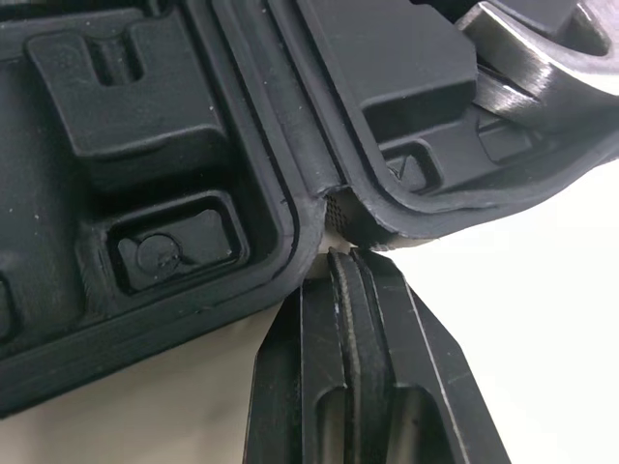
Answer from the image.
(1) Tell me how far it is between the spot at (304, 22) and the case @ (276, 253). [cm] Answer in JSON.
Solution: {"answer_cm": 5.2}
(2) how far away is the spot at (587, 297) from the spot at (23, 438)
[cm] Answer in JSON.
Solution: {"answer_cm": 15.3}
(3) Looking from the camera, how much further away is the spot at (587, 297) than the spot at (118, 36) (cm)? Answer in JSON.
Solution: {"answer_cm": 3.7}
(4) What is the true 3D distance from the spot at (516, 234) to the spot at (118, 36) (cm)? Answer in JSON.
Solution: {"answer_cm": 12.2}
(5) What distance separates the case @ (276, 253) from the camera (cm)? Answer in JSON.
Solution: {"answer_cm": 6.9}
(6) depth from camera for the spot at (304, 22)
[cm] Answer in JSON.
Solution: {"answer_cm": 8.3}
